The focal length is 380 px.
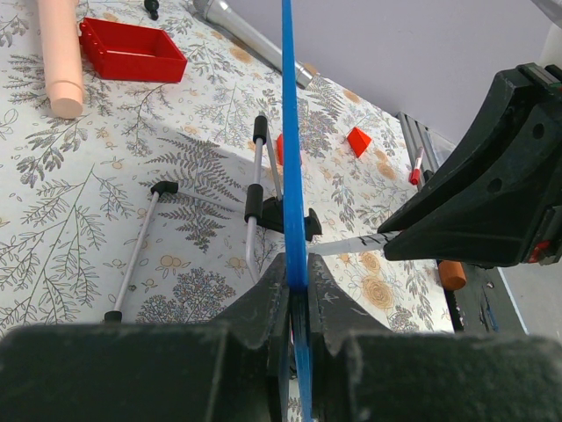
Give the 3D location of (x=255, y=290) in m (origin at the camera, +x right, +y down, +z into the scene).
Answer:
(-0.007, 0.021, 0.102)

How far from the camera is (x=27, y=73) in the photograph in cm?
37.7

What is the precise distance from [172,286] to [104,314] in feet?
0.17

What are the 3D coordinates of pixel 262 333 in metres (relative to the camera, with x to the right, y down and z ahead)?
(-0.004, 0.023, 0.072)

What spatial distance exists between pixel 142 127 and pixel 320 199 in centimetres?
21.7

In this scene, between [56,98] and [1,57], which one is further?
[1,57]

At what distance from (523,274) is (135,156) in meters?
0.60

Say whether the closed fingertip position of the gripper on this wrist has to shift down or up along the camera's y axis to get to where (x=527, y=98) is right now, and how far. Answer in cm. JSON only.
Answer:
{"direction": "up", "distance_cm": 7.8}

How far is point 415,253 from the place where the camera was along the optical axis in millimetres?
231

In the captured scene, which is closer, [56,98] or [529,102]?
[529,102]

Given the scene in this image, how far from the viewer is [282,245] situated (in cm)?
38.3

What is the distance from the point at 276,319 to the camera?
82 millimetres

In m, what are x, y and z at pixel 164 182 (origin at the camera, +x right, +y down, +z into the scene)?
(-0.107, -0.026, 0.357)

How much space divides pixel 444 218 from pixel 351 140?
41.1 centimetres

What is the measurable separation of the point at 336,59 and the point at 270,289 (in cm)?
74.2

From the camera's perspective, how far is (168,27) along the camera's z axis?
57.0 cm

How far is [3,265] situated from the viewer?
0.25 metres

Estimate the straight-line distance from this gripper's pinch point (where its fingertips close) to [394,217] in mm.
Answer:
112

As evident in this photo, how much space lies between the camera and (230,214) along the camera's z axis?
0.38 metres

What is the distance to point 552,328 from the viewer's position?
52.2cm

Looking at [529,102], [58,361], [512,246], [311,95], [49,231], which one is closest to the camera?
[58,361]

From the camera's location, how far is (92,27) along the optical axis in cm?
43.0

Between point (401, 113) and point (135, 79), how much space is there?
57.3cm

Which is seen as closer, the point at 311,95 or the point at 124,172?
the point at 124,172

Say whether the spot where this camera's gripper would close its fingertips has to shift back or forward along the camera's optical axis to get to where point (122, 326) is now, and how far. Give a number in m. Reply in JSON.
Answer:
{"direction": "back", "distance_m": 0.114}

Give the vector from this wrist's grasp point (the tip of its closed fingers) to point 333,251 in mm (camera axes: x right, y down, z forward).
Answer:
(26, 5, 90)

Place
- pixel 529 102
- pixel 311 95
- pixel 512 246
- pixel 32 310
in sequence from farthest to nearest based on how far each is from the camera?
pixel 311 95 > pixel 32 310 > pixel 512 246 > pixel 529 102
